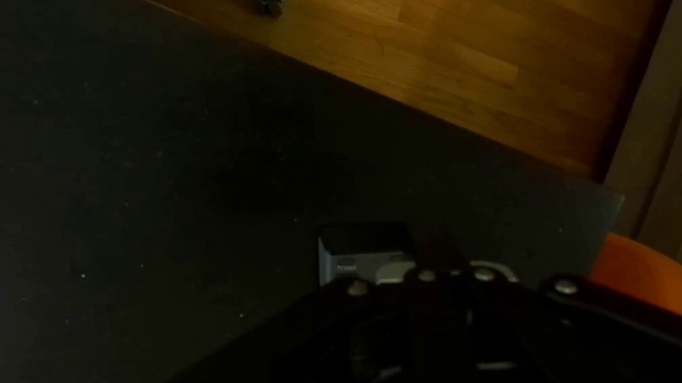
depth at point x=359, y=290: 11.9 centimeters.
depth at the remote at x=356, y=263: 23.1 centimeters.
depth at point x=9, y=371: 22.5 centimeters.
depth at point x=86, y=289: 22.5 centimeters.
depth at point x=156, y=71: 21.2 centimeters.
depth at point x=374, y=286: 12.3 centimeters.
